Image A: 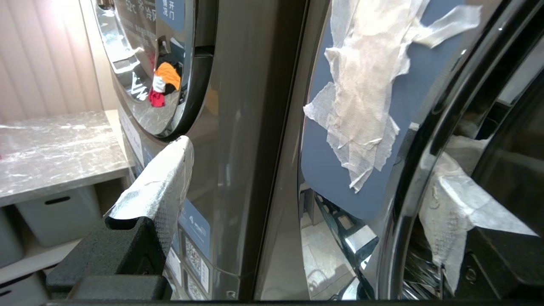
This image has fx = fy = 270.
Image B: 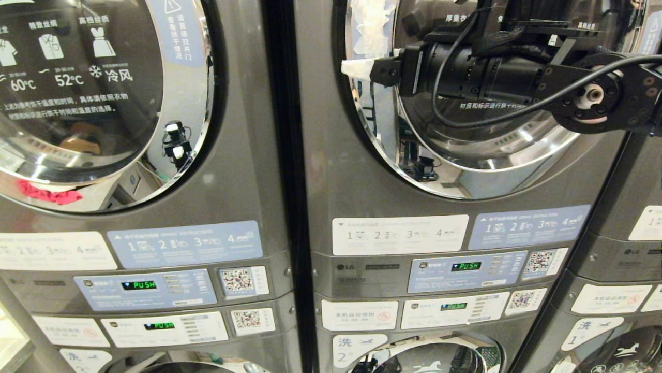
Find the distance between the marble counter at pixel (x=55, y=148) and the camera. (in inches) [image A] 46.3in
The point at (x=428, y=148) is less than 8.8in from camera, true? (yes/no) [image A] yes
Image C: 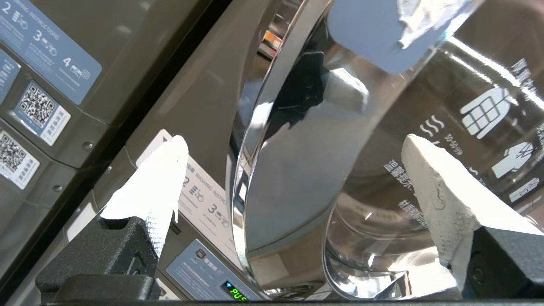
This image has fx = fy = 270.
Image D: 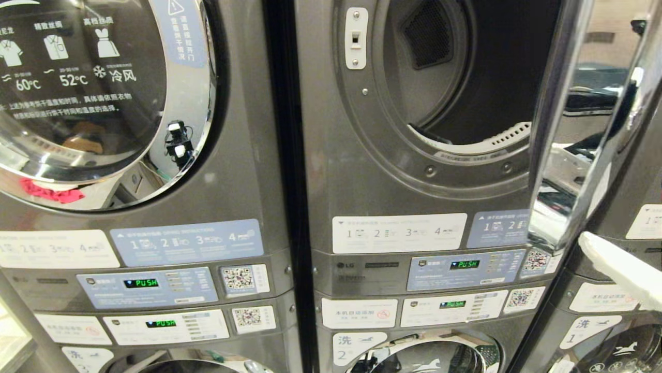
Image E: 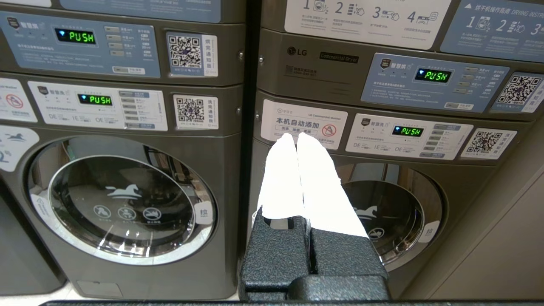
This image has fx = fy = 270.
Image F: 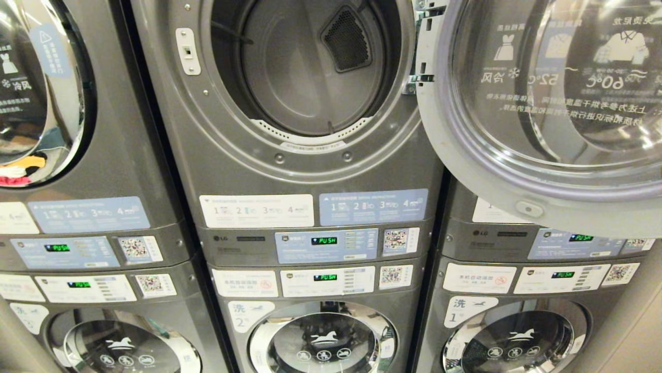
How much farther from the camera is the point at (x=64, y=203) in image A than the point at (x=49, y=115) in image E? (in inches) 19.6in
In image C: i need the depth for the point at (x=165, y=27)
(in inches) 18.4in
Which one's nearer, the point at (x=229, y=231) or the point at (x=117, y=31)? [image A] the point at (x=229, y=231)
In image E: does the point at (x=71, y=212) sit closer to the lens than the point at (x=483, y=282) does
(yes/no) yes
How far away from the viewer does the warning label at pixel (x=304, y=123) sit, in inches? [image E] 25.4in
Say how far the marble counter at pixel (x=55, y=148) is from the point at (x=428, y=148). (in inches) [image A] 57.2in
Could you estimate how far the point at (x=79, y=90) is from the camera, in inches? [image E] 23.5in
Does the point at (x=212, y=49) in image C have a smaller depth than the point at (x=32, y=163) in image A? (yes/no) yes
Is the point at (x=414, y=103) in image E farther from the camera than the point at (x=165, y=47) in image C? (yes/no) yes
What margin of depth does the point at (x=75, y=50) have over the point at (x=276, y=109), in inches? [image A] 37.5in
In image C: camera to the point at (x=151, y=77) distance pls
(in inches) 20.5in
